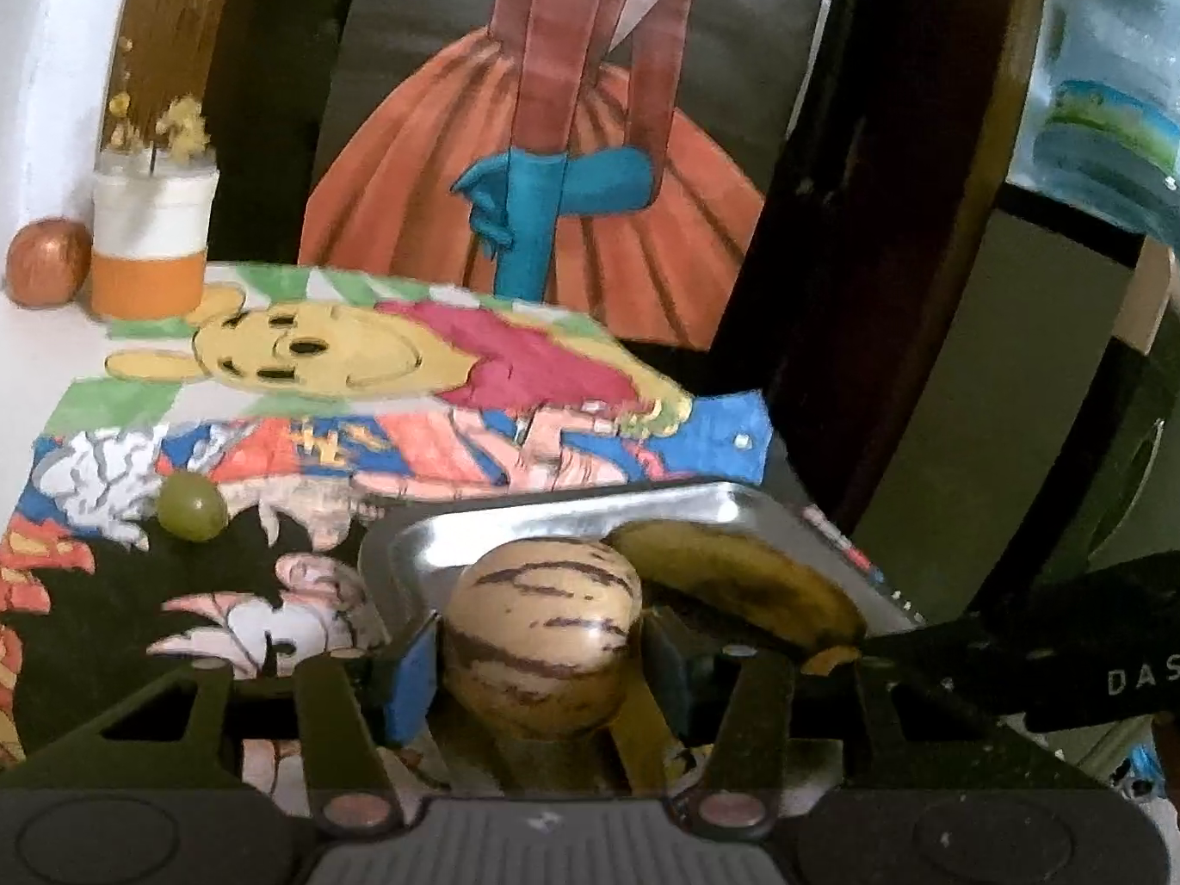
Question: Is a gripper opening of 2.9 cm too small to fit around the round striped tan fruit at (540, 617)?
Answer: Yes

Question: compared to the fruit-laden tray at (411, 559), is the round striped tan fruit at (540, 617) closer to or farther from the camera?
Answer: Closer

